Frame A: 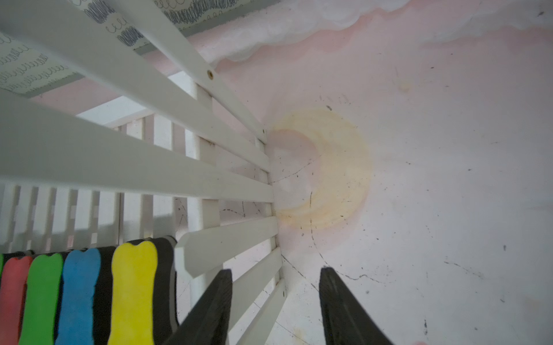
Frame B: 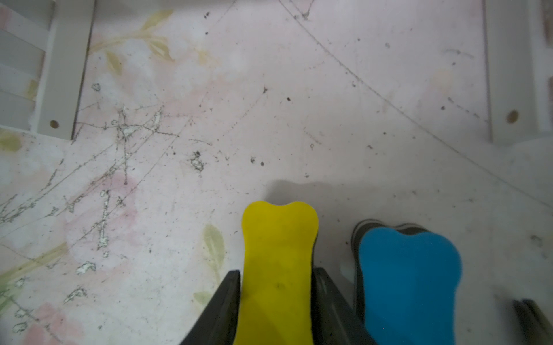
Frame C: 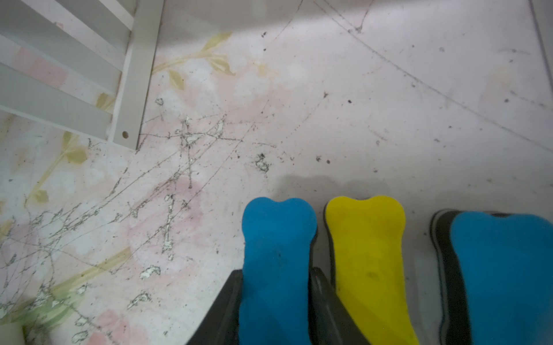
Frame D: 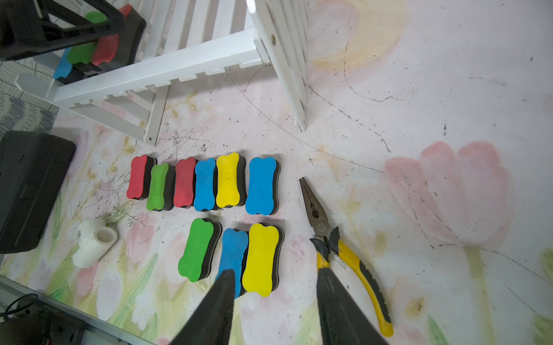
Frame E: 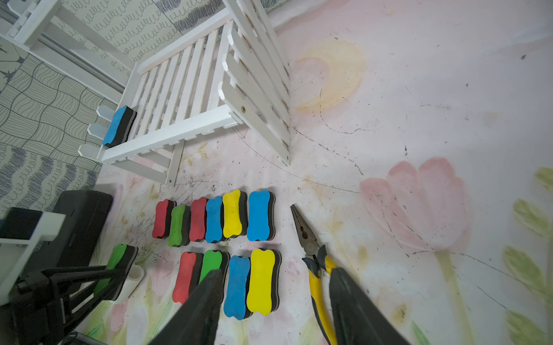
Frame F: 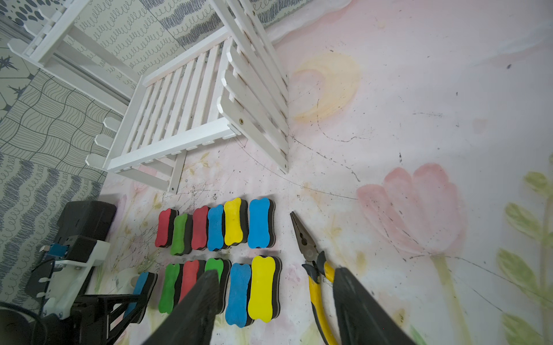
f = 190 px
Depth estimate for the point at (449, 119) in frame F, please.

Estimated at 245 millimetres.

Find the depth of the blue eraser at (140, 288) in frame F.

It's about 337 millimetres away.

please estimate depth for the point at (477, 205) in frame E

The camera is 199 millimetres from the point at (477, 205) in frame E.

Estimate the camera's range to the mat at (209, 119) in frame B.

Estimated at 131 millimetres.

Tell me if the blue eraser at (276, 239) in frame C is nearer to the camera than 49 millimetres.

No.

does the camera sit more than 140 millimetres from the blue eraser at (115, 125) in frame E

Yes.

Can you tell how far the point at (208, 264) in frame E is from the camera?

Maybe 302 millimetres.

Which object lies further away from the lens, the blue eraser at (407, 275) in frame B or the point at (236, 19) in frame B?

That's the point at (236, 19) in frame B.

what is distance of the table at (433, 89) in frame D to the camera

Its depth is about 225 millimetres.

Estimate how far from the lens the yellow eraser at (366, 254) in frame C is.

Approximately 92 millimetres.

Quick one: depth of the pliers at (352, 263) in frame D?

About 197 millimetres.

